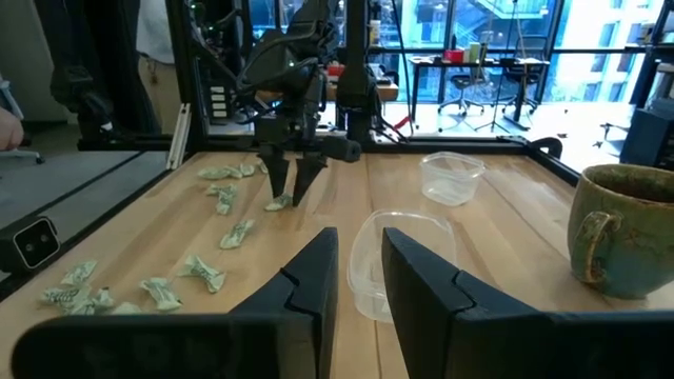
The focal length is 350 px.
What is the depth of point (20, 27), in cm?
338.4
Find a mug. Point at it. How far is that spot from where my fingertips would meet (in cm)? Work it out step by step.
Where the fingertips would meet: at (368, 247), depth ≈ 10.9 cm
Mug: at (621, 220), depth ≈ 29.1 cm
Ahead = object depth - fingertip depth = 29.1 - 10.9 = 18.2 cm
Right of the fingertips ≈ 23.5 cm
Down from the fingertips ≈ 0.9 cm
Straight-line distance = √(ahead² + right² + down²) = √(18.2² + 23.5² + 0.9²) = 29.7 cm
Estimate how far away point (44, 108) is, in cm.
366.5
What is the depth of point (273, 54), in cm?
42.6
